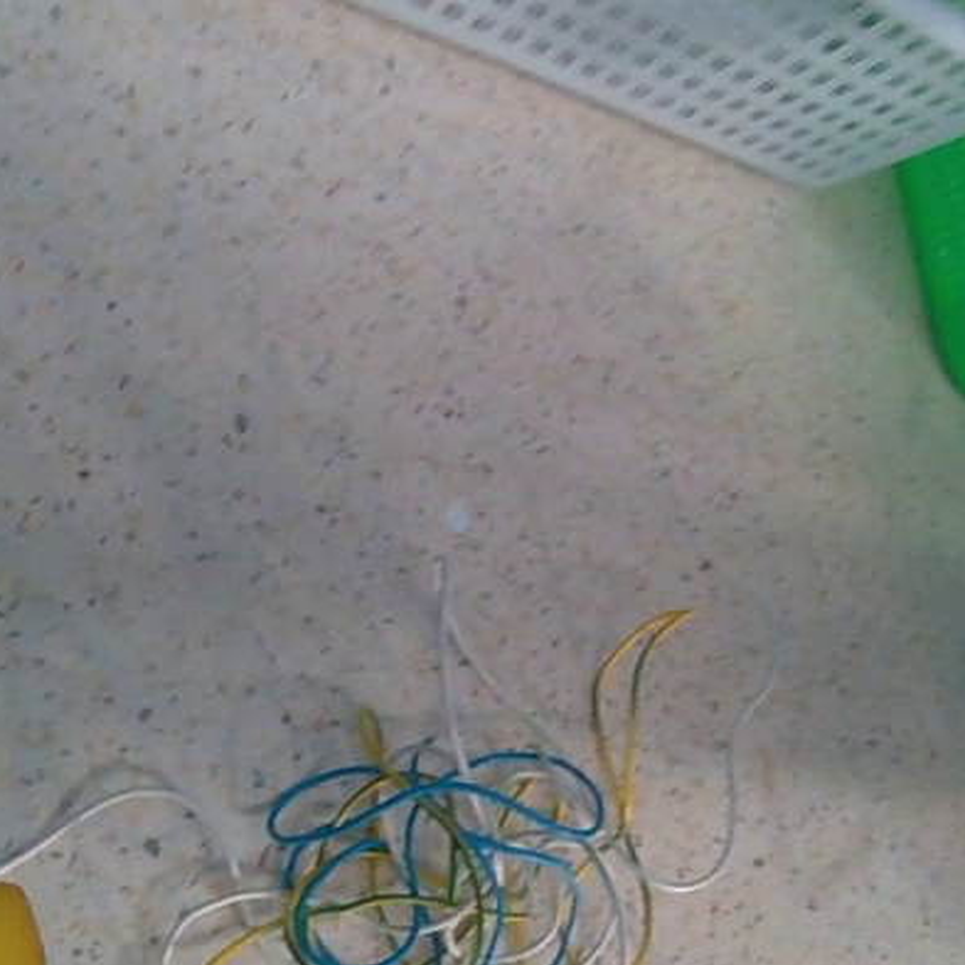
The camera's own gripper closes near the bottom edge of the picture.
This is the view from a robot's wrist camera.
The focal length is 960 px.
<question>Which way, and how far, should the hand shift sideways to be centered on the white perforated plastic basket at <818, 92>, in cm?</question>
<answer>Right 10.1 centimeters.</answer>
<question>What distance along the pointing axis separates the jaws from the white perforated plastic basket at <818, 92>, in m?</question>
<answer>~0.295 meters.</answer>
